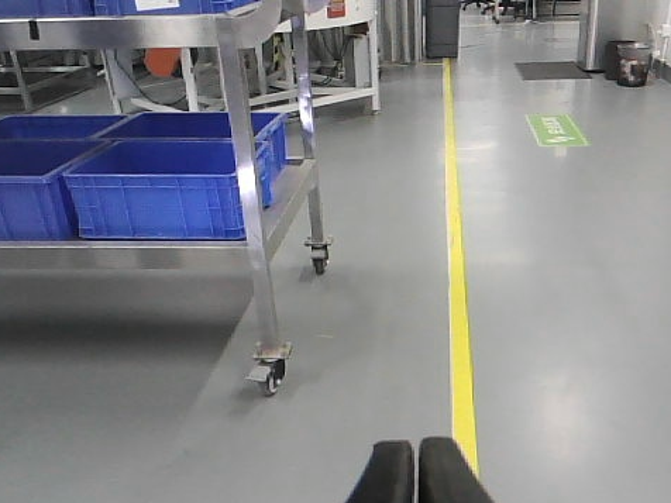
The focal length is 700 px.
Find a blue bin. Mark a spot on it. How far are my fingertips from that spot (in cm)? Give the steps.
Where the fingertips would meet: pixel (412, 489), depth ≈ 12.0 cm
Blue bin: pixel (140, 189), depth ≈ 166.6 cm
Ahead = object depth - fingertip depth = 166.6 - 12.0 = 154.6 cm
Right of the fingertips ≈ -64.4 cm
Down from the fingertips ≈ -32.9 cm
Straight-line distance = √(ahead² + right² + down²) = √(154.6² + (-64.4)² + (-32.9)²) = 170.7 cm
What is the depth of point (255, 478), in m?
1.51
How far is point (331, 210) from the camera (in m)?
3.02
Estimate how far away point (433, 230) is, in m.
2.80
